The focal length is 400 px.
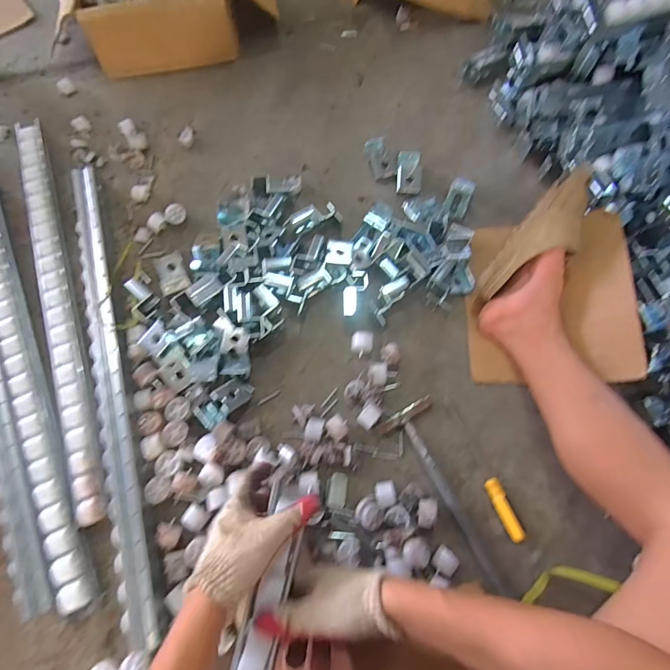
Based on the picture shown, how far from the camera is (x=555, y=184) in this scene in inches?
24.92

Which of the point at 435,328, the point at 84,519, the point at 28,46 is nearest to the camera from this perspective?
the point at 84,519

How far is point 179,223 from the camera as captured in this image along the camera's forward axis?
0.77 m

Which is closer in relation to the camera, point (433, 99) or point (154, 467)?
point (154, 467)

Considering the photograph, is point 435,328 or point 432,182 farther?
point 432,182

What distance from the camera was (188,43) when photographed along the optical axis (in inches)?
35.45

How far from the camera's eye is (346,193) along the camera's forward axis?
81.7cm

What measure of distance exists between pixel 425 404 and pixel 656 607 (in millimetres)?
359

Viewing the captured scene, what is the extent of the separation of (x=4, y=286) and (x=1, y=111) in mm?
469

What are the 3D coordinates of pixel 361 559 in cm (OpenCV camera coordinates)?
(3.8, 32.1, 56.6)

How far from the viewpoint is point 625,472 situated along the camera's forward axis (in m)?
0.51

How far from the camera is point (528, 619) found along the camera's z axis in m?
0.33

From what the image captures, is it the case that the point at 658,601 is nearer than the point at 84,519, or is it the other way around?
the point at 658,601

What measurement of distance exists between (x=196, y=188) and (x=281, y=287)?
0.31 metres

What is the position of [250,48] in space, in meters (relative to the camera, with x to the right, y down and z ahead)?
(-0.204, -0.695, 0.960)

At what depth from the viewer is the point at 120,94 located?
35.65 inches

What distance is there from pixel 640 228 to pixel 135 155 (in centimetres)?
97.6

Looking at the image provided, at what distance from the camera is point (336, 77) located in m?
0.94

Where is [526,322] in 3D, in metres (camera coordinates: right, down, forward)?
(0.313, -0.021, 0.647)

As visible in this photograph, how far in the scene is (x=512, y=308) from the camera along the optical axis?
2.176 ft

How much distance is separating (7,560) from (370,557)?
50.8 cm

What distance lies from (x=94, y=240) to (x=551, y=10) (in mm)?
995

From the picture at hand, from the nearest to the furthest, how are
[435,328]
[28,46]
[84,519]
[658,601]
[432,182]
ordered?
[658,601], [84,519], [435,328], [432,182], [28,46]
